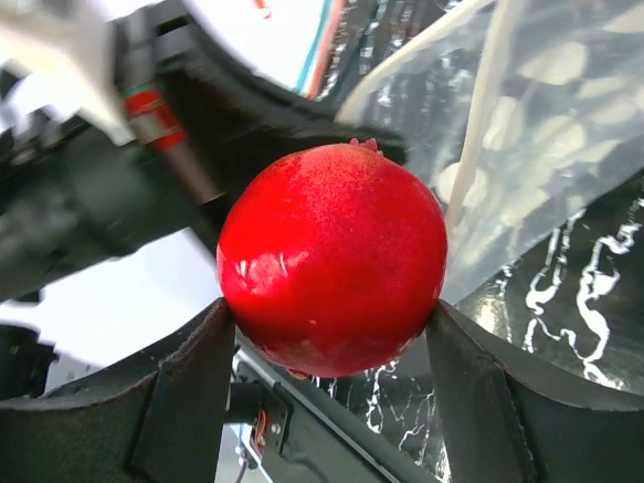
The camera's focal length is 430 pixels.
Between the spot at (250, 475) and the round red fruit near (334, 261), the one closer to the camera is the round red fruit near (334, 261).
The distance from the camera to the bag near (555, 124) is 347mm.
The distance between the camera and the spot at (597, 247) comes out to 301mm.
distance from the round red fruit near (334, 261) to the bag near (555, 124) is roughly 318mm
